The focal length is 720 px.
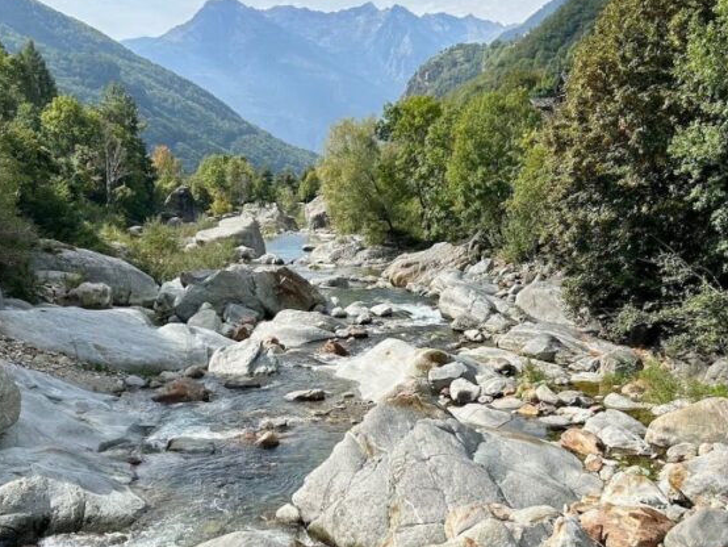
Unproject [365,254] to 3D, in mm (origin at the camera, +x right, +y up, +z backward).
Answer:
(107, 1490, -62360)

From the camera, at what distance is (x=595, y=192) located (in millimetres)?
24839

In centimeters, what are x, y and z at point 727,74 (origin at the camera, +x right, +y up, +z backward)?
(989, 535, -2093)

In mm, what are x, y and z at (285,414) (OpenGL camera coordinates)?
(-2100, -3798, -18971)

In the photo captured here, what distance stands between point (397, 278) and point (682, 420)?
33936mm

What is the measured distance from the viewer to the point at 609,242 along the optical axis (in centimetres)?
2489

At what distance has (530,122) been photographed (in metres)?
51.1

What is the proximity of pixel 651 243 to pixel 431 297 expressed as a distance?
18582 millimetres

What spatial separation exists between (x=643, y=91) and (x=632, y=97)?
427 mm

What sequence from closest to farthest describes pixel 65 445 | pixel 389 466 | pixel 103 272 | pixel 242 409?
pixel 389 466 < pixel 65 445 < pixel 242 409 < pixel 103 272

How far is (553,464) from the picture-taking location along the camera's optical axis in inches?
540

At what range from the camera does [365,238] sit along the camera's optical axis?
62.9 meters

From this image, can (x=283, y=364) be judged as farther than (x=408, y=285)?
No

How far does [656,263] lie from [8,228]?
22354 millimetres

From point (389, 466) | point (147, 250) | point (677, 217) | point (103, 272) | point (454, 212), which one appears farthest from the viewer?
point (454, 212)

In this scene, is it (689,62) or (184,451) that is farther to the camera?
(689,62)

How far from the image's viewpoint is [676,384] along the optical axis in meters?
18.8

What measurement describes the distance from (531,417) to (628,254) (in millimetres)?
9073

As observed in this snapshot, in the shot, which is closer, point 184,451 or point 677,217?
point 184,451

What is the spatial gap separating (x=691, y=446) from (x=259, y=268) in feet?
82.0

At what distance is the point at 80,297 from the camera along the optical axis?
98.9 ft

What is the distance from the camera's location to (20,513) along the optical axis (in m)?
11.7

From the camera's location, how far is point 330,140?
6136 cm
